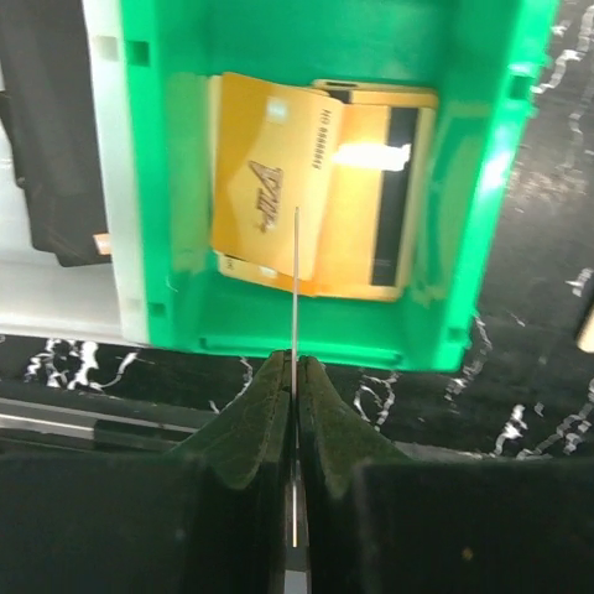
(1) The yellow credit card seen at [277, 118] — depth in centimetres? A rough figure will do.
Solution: Maybe 23 centimetres.
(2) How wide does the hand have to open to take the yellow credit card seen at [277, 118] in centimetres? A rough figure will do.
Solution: roughly 5 centimetres
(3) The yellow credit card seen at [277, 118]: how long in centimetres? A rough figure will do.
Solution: Roughly 8 centimetres.
